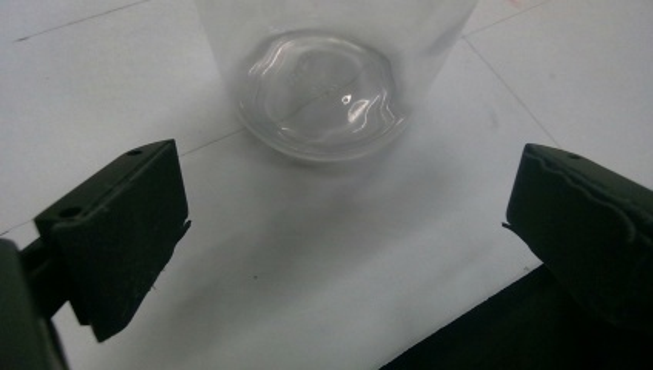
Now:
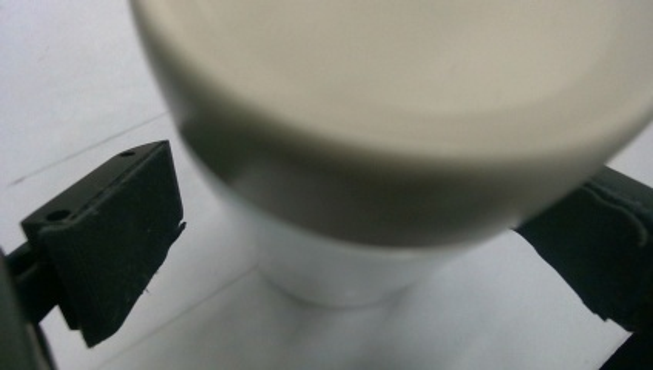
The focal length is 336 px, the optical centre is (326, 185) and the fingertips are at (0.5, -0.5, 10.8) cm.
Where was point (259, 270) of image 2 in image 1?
[246, 133]
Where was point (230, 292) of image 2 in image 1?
[214, 148]
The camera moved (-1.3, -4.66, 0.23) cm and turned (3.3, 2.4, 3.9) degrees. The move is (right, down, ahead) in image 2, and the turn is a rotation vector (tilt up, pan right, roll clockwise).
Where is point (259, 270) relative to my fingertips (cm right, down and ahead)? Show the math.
Match in image 1: (246, 133)
Lens distortion: small
Corrected for the turn = (246, 133) rotated by (-3.3, -2.4, -3.9) degrees = (229, 158)
Parallax in y = 158 - 270 = -112 px
Pixels from centre = 158 - 185 = -27 px
Depth = (focal length * move down - pixels from centre * move ahead) / parallax = (336 * (-4.66) - (-27) * 0.23) / (-112) = (-1565.76 - (-6.21)) / (-112) = -1559.55 / (-112) = 13.9 cm
Right of the camera = (x - centre x) * depth / focal length = (259 - 326) * 13.9 / 336 = -2.8 cm
Down from the camera = (y - centre y) * depth / focal length = (270 - 185) * 13.9 / 336 = 3.5 cm
From the fingertips = (right, down, depth) - fingertips = (-2.8, 3.5, 13.9) - (0.5, -0.5, 10.8) = (-3.3, 4.0, 3.1) cm
Between the fingers? no
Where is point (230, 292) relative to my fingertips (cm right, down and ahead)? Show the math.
Match in image 1: (214, 148)
Lens distortion: small
Corrected for the turn = (214, 148) rotated by (-3.3, -2.4, -3.9) degrees = (197, 175)
Parallax in y = 175 - 292 = -117 px
Pixels from centre = 175 - 185 = -10 px
Depth = (focal length * move down - pixels from centre * move ahead) / parallax = (336 * (-4.66) - (-10) * 0.23) / (-117) = (-1565.76 - (-2.3)) / (-117) = -1563.46 / (-117) = 13.4 cm
Right of the camera = (x - centre x) * depth / focal length = (230 - 326) * 13.4 / 336 = -3.8 cm
Down from the camera = (y - centre y) * depth / focal length = (292 - 185) * 13.4 / 336 = 4.3 cm
From the fingertips = (right, down, depth) - fingertips = (-3.8, 4.3, 13.4) - (0.5, -0.5, 10.8) = (-4.3, 4.8, 2.6) cm
Between the fingers? no
